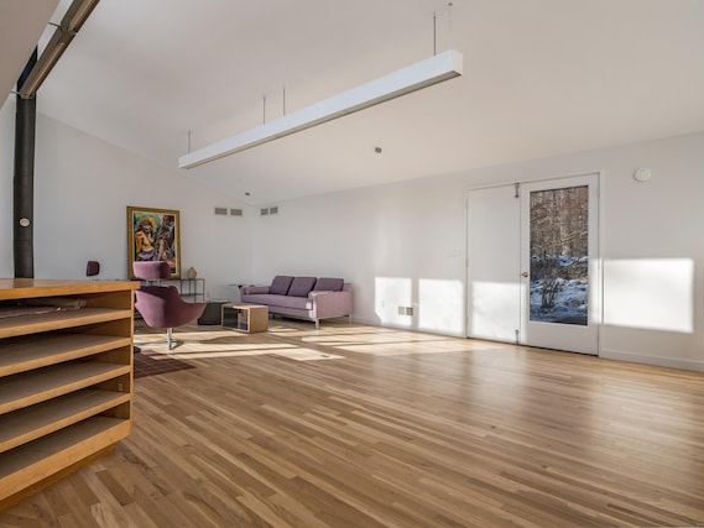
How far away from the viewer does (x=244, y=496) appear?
1974 mm

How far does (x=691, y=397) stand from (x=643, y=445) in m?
1.51

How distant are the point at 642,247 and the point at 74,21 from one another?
6.24m

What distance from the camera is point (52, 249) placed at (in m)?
7.41

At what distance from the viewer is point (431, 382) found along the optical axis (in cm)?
400

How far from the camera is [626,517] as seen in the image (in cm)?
186

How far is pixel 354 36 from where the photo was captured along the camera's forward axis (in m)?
4.01

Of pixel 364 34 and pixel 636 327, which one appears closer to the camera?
pixel 364 34

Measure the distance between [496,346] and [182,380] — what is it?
4149 mm

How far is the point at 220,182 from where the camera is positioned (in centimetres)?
943

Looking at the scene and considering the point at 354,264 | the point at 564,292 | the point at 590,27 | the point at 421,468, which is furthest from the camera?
the point at 354,264

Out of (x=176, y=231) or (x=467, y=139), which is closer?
(x=467, y=139)

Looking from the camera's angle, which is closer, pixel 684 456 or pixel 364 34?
pixel 684 456

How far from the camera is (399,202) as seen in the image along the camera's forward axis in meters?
7.40

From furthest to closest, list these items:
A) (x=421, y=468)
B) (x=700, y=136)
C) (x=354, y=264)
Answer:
1. (x=354, y=264)
2. (x=700, y=136)
3. (x=421, y=468)

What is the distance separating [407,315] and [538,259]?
246 centimetres

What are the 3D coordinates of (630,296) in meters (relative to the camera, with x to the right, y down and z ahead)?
(3.38, 0.39, 5.03)

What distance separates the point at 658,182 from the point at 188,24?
5.50 metres

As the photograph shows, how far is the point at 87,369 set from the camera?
2232 mm

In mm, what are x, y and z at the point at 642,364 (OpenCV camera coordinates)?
(3448, 1190, 4919)

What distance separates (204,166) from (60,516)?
311 inches

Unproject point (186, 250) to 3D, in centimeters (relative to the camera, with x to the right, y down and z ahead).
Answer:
(-377, -31, 921)

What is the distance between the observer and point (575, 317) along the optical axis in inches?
216
